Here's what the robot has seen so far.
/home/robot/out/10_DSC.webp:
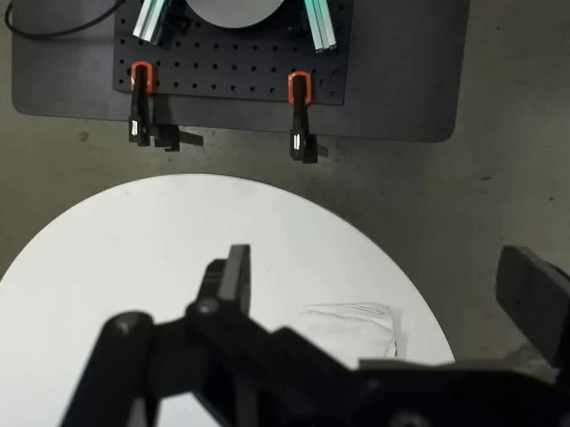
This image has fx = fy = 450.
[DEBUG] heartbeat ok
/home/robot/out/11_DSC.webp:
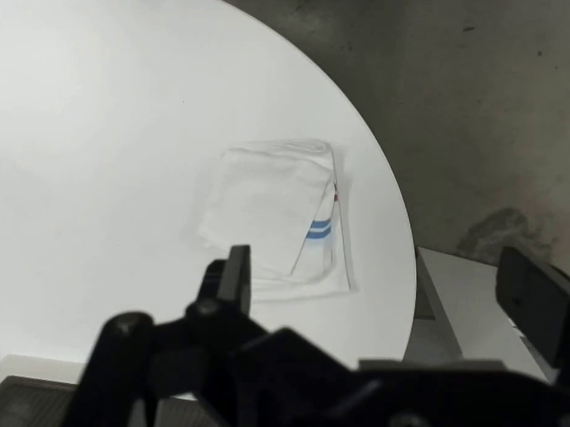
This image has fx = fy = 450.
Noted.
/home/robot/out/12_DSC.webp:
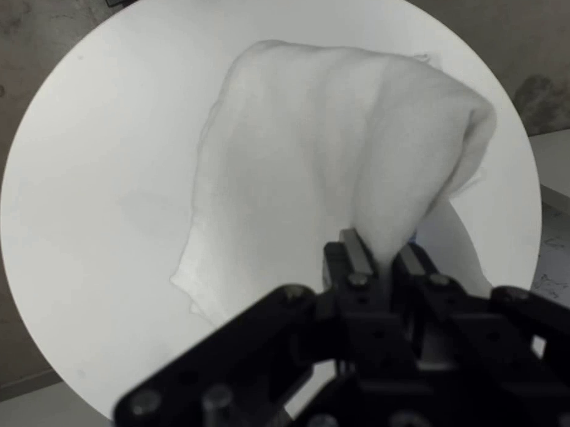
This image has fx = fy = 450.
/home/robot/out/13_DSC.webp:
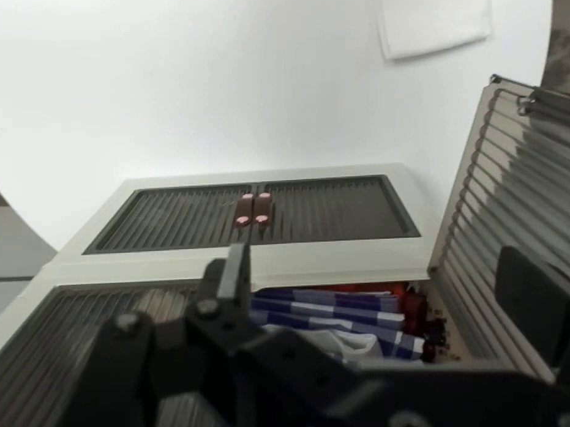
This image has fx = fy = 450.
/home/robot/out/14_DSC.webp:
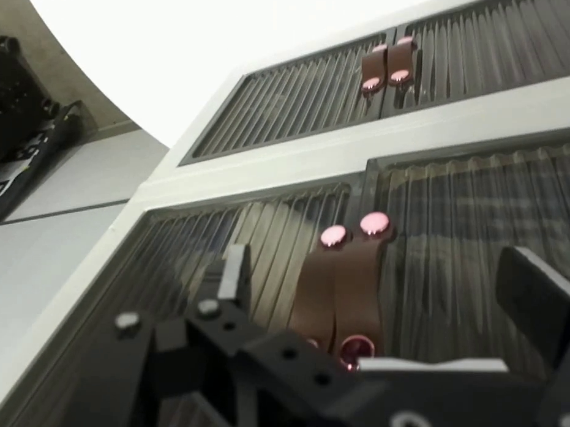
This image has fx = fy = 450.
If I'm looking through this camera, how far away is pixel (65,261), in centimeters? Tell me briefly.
The z-distance from the camera to pixel (65,261) is 107.0 centimetres.
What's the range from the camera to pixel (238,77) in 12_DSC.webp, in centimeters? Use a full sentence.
Looking through the camera, pixel (238,77) in 12_DSC.webp is about 20.5 centimetres away.
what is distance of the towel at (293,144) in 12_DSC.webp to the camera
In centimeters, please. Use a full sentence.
The range from the camera to the towel at (293,144) in 12_DSC.webp is 18.8 centimetres.
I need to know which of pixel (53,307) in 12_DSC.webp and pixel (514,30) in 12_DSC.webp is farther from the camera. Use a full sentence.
In terms of distance to the camera, between pixel (53,307) in 12_DSC.webp and pixel (514,30) in 12_DSC.webp the larger belongs to pixel (514,30) in 12_DSC.webp.
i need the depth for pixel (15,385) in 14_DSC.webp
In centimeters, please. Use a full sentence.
Seen from the camera, pixel (15,385) in 14_DSC.webp lies at a depth of 26.2 centimetres.
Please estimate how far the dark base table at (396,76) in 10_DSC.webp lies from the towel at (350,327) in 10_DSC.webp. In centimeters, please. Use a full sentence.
As the crow flies, the dark base table at (396,76) in 10_DSC.webp to the towel at (350,327) in 10_DSC.webp is 40.9 centimetres.
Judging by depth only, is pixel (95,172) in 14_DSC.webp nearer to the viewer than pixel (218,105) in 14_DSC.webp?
no
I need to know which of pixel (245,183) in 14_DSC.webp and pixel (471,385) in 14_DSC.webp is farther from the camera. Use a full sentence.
Of the pair pixel (245,183) in 14_DSC.webp and pixel (471,385) in 14_DSC.webp, the one farther out is pixel (245,183) in 14_DSC.webp.
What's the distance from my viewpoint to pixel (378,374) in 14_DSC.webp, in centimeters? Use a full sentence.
From where the picture was taken, pixel (378,374) in 14_DSC.webp is about 9.0 centimetres away.
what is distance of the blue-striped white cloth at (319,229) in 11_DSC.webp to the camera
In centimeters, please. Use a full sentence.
Seen from the camera, the blue-striped white cloth at (319,229) in 11_DSC.webp lies at a depth of 63.4 centimetres.
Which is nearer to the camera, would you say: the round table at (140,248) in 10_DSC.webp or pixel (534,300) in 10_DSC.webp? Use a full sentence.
Checking the round table at (140,248) in 10_DSC.webp against pixel (534,300) in 10_DSC.webp, the one with less depth is pixel (534,300) in 10_DSC.webp.
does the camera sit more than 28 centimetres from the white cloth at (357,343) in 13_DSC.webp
yes
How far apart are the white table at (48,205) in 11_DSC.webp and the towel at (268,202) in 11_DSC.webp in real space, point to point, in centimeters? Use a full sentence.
A straight line from the white table at (48,205) in 11_DSC.webp to the towel at (268,202) in 11_DSC.webp would be 34.2 centimetres long.
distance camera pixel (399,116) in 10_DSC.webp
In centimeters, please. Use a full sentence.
Looking through the camera, pixel (399,116) in 10_DSC.webp is about 70.3 centimetres away.
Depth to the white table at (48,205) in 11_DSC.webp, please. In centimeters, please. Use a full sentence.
Seen from the camera, the white table at (48,205) in 11_DSC.webp lies at a depth of 68.6 centimetres.
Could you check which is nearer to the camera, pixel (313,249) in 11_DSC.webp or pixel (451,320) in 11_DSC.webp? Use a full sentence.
Of the two, pixel (313,249) in 11_DSC.webp and pixel (451,320) in 11_DSC.webp, the one nearest the camera is pixel (313,249) in 11_DSC.webp.
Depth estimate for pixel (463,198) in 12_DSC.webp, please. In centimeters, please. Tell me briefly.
Pixel (463,198) in 12_DSC.webp lies at roughly 75.2 centimetres from the camera.
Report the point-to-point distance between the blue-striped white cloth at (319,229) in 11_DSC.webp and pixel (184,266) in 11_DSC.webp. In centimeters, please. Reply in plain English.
Straight-line distance, the blue-striped white cloth at (319,229) in 11_DSC.webp to pixel (184,266) in 11_DSC.webp: 22.1 centimetres.
